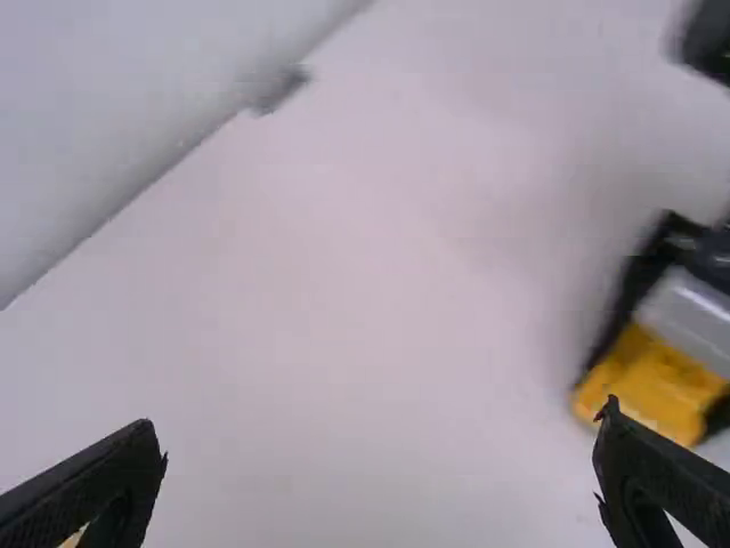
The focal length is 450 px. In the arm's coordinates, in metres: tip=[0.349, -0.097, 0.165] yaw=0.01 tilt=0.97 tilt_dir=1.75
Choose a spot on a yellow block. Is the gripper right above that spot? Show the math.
Yellow block: at (665, 388)
Spot straight below the gripper: (454, 489)
Error right in the picture ≈ 0.116 m
Error up in the picture ≈ 0.045 m
Picture right, in the arm's axes = (cos(yaw), sin(yaw)) = (cos(0.01), sin(0.01)) = (1.000, 0.010)
Picture up, in the arm's axes = (-sin(yaw), cos(yaw)) = (-0.010, 1.000)
Move = error right · picture right + error up · picture up = 0.116 · (1.000, 0.010) + 0.045 · (-0.010, 1.000) = (0.116, 0.046) m
Goal = tip + move = (0.349, -0.097) + (0.116, 0.046) = (0.465, -0.051) m
Distance to move = √(0.116² + 0.046²) = 0.125 m
Lined up (within 0.02 m)? 0.125 ≥ 0.02, so no
